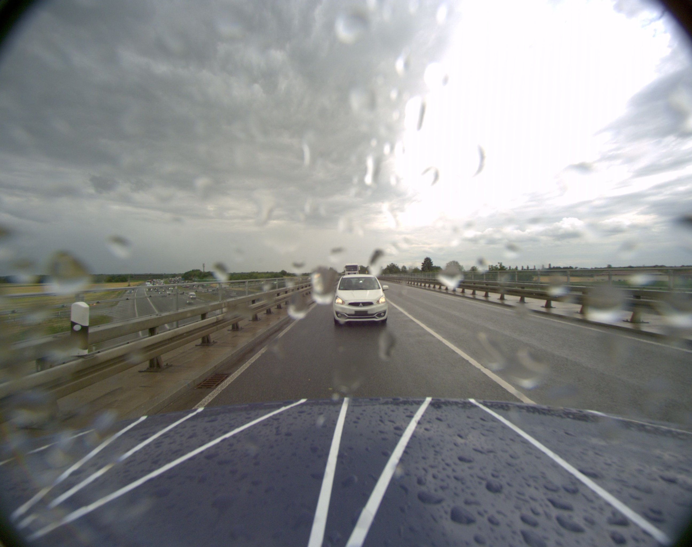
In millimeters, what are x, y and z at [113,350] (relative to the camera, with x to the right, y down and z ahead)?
(-2967, 941, 3078)

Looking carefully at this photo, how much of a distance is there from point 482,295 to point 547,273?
3231 mm

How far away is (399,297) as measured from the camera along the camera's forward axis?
49.1 ft

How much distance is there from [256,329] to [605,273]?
13.5 m

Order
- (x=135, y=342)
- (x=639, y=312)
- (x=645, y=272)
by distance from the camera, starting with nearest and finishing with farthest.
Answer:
1. (x=135, y=342)
2. (x=639, y=312)
3. (x=645, y=272)

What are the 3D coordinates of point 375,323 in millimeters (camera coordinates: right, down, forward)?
(907, 1518, 7841)

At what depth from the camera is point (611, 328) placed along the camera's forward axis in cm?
608

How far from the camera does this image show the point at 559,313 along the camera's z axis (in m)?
8.16

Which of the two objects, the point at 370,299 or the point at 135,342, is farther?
the point at 370,299

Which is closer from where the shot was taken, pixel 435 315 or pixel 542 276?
pixel 435 315

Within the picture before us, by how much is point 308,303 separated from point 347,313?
259 inches

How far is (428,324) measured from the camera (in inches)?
296

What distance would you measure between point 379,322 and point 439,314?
9.52ft

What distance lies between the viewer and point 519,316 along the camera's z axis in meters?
8.26

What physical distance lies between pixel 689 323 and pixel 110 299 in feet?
36.0

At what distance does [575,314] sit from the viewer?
7.99m

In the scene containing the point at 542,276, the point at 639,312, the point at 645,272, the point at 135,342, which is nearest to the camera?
the point at 135,342

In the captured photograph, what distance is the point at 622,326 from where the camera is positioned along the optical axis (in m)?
6.32

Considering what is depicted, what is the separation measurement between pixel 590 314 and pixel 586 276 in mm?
3931

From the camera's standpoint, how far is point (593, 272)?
10.3 meters

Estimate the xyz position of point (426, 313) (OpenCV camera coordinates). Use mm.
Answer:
(3009, 1429, 9225)

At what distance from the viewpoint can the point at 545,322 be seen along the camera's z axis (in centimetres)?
726

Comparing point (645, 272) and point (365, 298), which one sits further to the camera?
point (645, 272)
